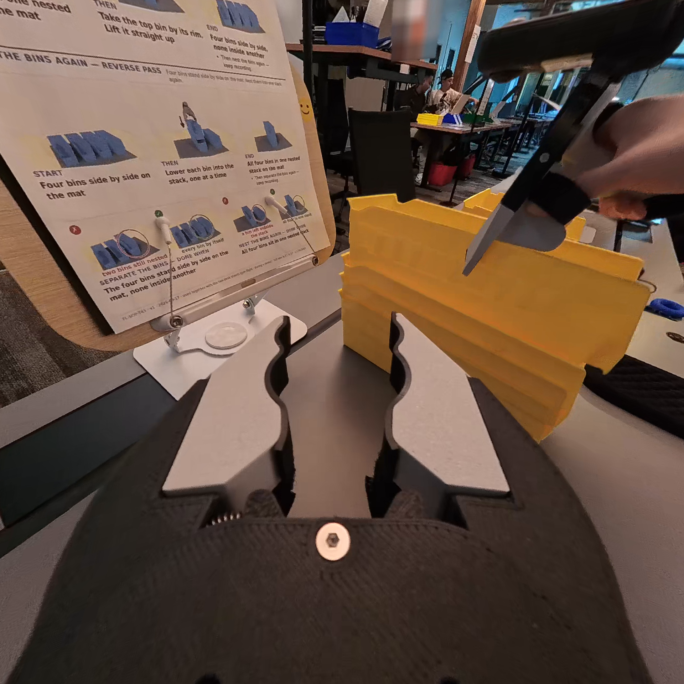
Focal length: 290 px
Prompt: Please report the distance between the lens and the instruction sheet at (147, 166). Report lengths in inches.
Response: Depth: 9.6in.

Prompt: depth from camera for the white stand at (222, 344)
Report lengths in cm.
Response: About 43.1cm from the camera.

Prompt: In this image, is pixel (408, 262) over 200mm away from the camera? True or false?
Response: true

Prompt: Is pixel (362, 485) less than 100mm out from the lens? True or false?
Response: false

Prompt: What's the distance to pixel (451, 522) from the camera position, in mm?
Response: Roughly 62mm.

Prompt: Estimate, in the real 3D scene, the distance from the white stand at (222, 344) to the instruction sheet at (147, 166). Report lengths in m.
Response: Just about 0.242m.

